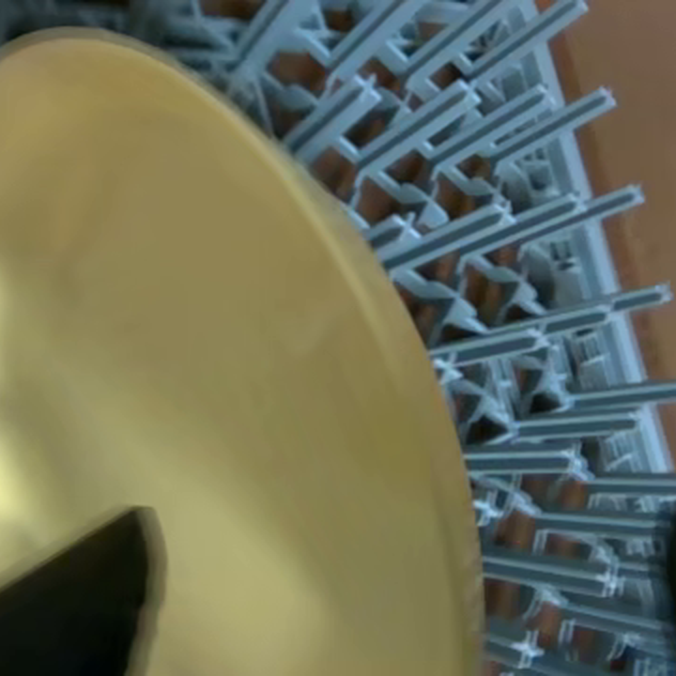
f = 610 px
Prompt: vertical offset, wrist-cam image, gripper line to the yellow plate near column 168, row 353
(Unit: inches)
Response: Up 0.5 inches.

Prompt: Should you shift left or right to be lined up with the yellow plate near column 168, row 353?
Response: Left.

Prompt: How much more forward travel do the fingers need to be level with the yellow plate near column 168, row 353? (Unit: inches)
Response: ~1.8 inches.

